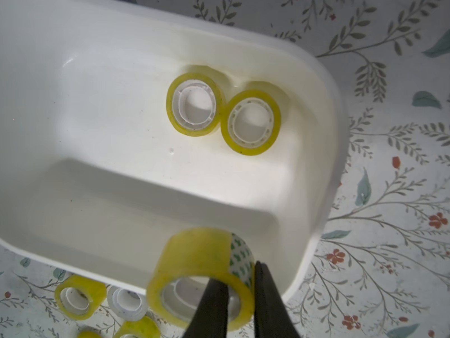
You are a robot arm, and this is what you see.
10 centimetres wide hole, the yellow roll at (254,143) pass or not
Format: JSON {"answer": true}
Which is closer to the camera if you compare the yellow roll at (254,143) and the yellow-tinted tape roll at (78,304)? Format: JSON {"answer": "yellow roll"}
